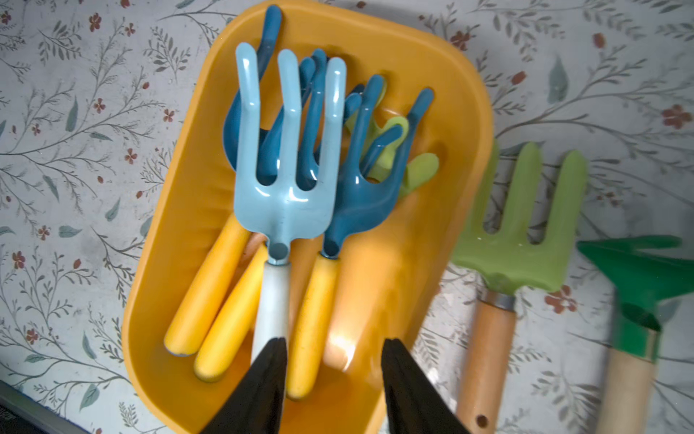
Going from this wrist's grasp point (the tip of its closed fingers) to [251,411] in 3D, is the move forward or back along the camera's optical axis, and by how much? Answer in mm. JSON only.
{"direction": "back", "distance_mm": 34}

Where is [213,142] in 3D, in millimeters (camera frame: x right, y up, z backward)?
(-86, 46, -170)

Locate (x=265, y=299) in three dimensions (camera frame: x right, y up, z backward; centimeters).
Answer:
(-4.6, -5.1, -15.5)

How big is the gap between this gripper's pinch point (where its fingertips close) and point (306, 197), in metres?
0.08

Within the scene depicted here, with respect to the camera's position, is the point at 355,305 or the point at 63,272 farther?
the point at 63,272

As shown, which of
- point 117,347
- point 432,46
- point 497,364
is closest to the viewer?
point 432,46

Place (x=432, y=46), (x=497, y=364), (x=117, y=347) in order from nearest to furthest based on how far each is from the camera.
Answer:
(x=432, y=46)
(x=497, y=364)
(x=117, y=347)

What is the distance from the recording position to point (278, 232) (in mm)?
158

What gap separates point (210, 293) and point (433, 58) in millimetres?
194

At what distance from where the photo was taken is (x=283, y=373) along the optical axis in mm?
93

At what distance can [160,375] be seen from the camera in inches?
6.53

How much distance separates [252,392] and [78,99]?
1.139 ft

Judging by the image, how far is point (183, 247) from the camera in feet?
0.58

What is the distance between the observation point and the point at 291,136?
14.8 centimetres

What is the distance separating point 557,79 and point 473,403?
211 millimetres

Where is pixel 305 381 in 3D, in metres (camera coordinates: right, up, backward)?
(-0.022, -0.111, -0.172)

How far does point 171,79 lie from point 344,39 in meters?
0.19

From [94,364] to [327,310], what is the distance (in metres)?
0.26

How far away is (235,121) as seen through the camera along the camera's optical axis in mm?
160

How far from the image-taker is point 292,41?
159 millimetres

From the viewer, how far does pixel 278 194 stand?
15.2 cm

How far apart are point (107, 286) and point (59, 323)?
0.07 m

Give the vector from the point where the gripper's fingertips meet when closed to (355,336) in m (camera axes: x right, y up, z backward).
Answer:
(0.013, -0.039, -0.094)

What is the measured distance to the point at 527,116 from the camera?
0.17 meters

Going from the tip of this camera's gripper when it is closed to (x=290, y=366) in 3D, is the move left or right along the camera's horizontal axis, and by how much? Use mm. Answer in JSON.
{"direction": "left", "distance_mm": 34}

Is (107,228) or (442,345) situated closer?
(442,345)

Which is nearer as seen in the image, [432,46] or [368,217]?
[432,46]
